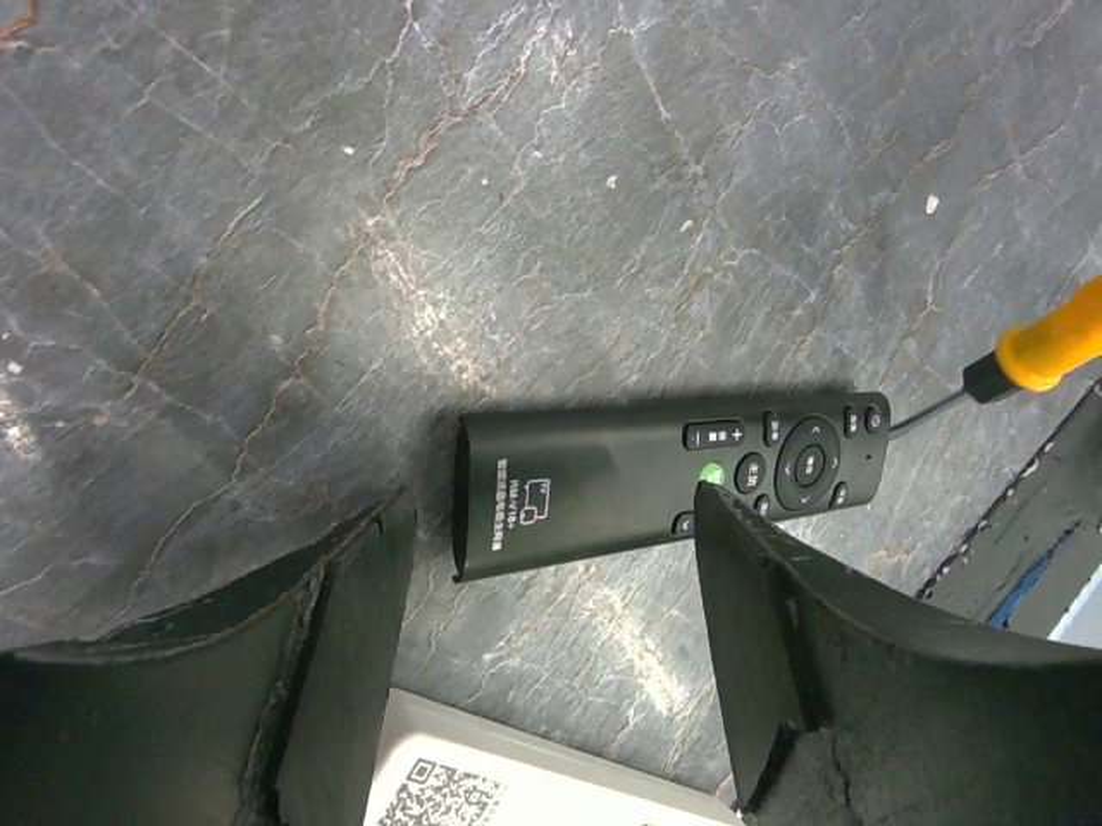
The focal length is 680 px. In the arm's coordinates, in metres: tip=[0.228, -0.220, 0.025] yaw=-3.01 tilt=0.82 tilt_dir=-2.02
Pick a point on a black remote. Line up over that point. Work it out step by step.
Black remote: at (557, 486)
Where the gripper would land: (537, 494)
Gap right in the image: about 0.005 m
Gap up in the image: about 0.001 m
Image right, in the arm's axes = (cos(yaw), sin(yaw)) = (cos(-3.01), sin(-3.01)) = (-0.991, -0.131)
Image up, in the arm's axes = (-sin(yaw), cos(yaw)) = (0.131, -0.991)
Move = gap right * image right + gap up * image up = 0.005 * (-0.991, -0.131) + 0.001 * (0.131, -0.991) = (-0.005, -0.002) m
New position = tip + move = (0.228, -0.220) + (-0.005, -0.002) = (0.223, -0.222) m
Distance to move = sqrt((-0.005)^2 + (-0.002)^2) = 0.005 m
Lined up before the move (within 0.02 m)? 0.005 < 0.02, so yes
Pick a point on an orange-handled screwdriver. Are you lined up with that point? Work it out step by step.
Orange-handled screwdriver: at (1039, 353)
Where the gripper would land: (537, 494)
Gap right in the image: about 0.134 m
Gap up in the image: about 0.028 m
Image right, in the arm's axes = (cos(yaw), sin(yaw)) = (cos(-3.01), sin(-3.01)) = (-0.991, -0.131)
Image up, in the arm's axes = (-sin(yaw), cos(yaw)) = (0.131, -0.991)
Move = gap right * image right + gap up * image up = 0.134 * (-0.991, -0.131) + 0.028 * (0.131, -0.991) = (-0.129, -0.045) m
New position = tip + move = (0.228, -0.220) + (-0.129, -0.045) = (0.099, -0.265) m
Distance to move = sqrt((-0.129)^2 + (-0.045)^2) = 0.137 m
Lined up (within 0.02 m)? 0.137 >= 0.02, so no
